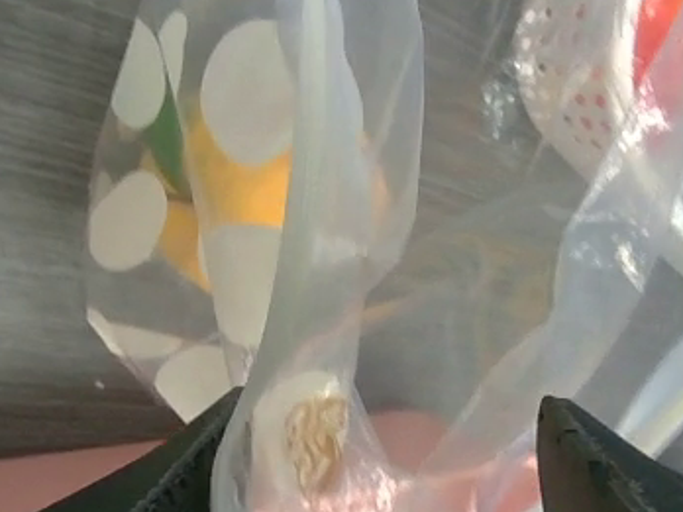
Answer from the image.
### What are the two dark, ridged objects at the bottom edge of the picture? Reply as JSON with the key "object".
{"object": "gripper fingers"}

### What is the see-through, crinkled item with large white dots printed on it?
It looks like a clear plastic bag or wrapper.

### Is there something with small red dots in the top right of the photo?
Yes, there is.

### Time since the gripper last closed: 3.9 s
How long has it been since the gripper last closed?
It has been 3.9 seconds since the gripper last closed.

### How far off is the spot at (59, 259) from whoever took this picture?
27.8 cm

### Please tell me the depth of the bag at (438, 326) as seen from the camera.
36.5 cm

